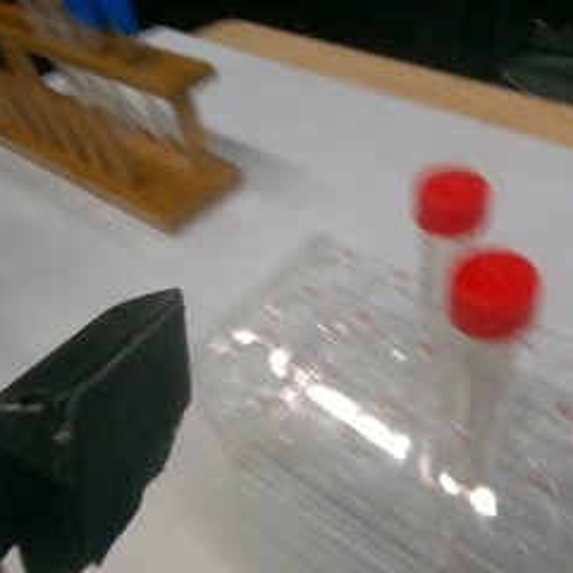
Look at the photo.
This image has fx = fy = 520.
For the red screw cap near (497, 280), the width is 1.8 cm.
The depth of the red screw cap near (497, 280) is 11.5 cm.
